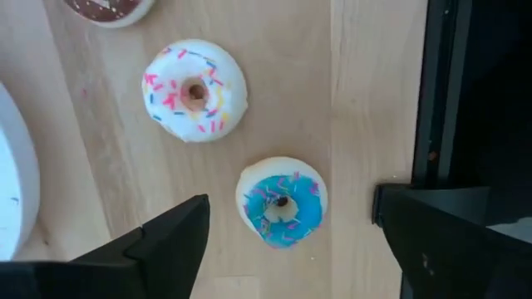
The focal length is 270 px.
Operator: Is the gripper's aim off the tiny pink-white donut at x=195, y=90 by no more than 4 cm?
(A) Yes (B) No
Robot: B
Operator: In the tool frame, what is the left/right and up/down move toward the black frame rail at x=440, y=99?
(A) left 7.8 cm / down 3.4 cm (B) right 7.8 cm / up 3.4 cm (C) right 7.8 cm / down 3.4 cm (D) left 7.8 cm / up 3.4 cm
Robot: B
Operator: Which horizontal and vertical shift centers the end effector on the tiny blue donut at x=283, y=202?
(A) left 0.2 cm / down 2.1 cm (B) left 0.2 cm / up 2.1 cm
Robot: A
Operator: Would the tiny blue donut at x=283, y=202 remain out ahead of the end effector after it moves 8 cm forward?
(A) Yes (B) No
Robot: B
